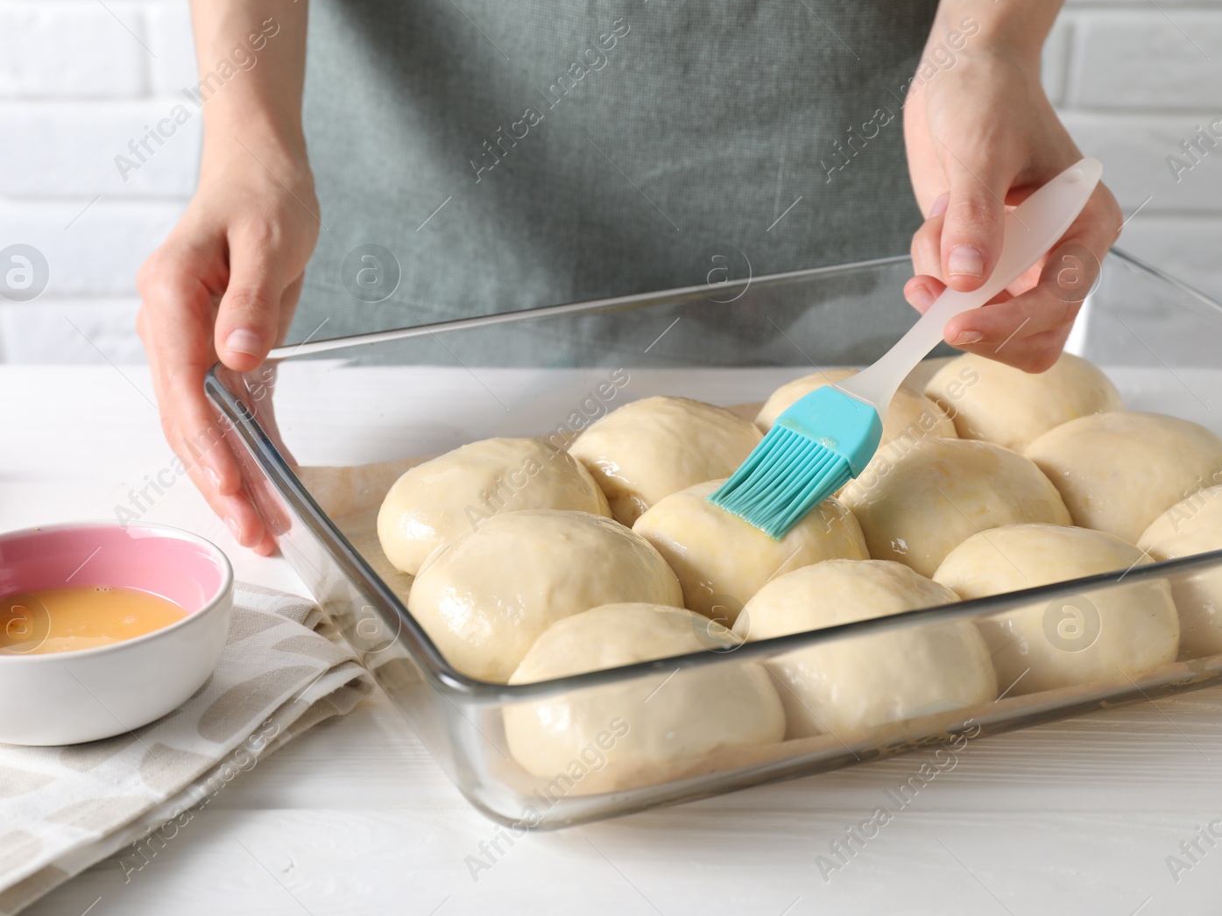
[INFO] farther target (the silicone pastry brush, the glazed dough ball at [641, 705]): the silicone pastry brush
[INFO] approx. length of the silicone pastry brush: 0.182 meters
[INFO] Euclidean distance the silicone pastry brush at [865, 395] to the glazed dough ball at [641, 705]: 0.199 meters
